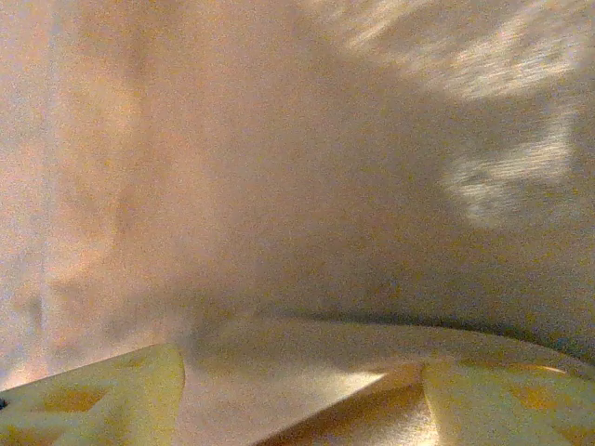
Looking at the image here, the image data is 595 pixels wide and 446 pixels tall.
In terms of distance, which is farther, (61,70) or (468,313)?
(61,70)

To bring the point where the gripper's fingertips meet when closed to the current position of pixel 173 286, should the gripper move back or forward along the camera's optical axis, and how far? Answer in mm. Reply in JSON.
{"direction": "forward", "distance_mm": 26}

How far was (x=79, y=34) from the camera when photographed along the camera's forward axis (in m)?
0.114

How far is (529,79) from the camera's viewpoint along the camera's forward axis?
0.238 ft

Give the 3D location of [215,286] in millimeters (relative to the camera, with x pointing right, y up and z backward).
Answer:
(-26, -18, -112)

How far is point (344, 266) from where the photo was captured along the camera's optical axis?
3.72 inches

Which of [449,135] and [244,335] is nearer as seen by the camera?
[449,135]

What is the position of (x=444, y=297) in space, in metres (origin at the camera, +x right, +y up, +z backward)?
(0.035, -0.017, -0.086)

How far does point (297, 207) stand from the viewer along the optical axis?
96 millimetres

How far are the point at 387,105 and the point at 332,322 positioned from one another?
5.8 centimetres

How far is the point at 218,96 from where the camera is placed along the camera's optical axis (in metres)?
0.100

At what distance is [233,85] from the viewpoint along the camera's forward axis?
0.097 metres

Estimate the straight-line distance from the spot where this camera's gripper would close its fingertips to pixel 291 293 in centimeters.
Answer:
1.9

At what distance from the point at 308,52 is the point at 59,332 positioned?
13.8 cm

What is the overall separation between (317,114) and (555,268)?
63 millimetres

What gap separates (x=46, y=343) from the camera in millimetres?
145

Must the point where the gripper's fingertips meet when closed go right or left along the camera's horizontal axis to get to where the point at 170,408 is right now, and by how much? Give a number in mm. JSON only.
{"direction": "left", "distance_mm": 32}

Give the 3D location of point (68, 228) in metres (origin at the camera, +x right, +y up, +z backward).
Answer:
(-0.084, 0.000, -0.131)

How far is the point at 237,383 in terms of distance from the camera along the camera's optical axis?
0.111m

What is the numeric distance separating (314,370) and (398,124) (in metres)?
0.067

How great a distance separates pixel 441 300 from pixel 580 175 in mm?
39

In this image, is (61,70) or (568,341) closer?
(568,341)

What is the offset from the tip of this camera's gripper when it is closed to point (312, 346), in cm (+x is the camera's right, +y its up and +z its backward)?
(0.2, 0.2, -0.7)

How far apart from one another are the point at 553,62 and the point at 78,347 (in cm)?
17.1

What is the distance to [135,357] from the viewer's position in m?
0.083
